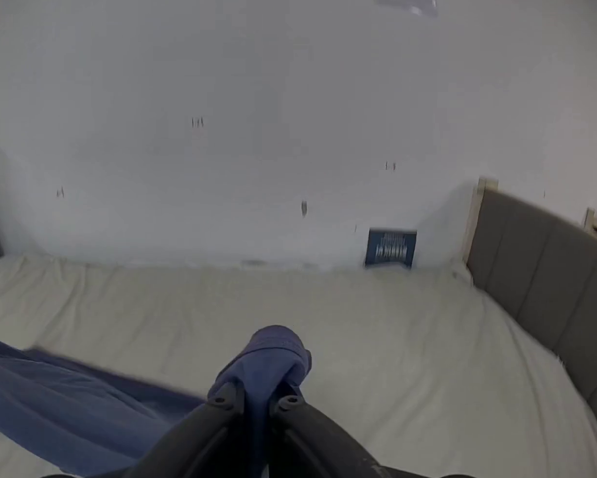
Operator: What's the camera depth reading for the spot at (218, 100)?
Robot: Approximately 0.77 metres
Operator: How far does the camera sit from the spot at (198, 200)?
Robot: Approximately 0.87 metres
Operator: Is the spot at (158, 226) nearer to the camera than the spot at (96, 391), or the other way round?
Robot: The spot at (96, 391)
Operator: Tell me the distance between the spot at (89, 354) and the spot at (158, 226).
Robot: Approximately 0.57 metres
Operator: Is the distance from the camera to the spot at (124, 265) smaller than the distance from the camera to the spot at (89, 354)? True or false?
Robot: False
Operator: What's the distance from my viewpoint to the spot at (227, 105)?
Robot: Approximately 0.78 metres
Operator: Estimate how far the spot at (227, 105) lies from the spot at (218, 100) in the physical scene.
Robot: Approximately 0.03 metres
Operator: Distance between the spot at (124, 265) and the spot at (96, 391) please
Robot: Approximately 0.62 metres
